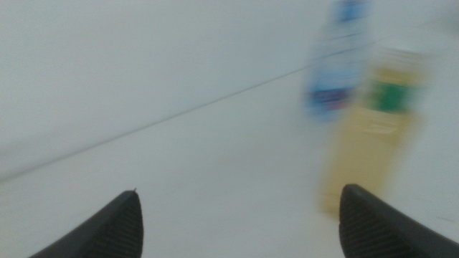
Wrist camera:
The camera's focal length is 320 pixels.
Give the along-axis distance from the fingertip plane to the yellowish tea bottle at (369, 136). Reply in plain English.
Close to 19cm.
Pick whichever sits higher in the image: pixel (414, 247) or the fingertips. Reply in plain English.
In the image, the fingertips appear higher than pixel (414, 247).
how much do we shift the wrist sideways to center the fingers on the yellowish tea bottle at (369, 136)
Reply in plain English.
Around 13cm right.
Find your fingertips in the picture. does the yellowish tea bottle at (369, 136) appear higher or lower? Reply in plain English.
The yellowish tea bottle at (369, 136) is higher in the picture.
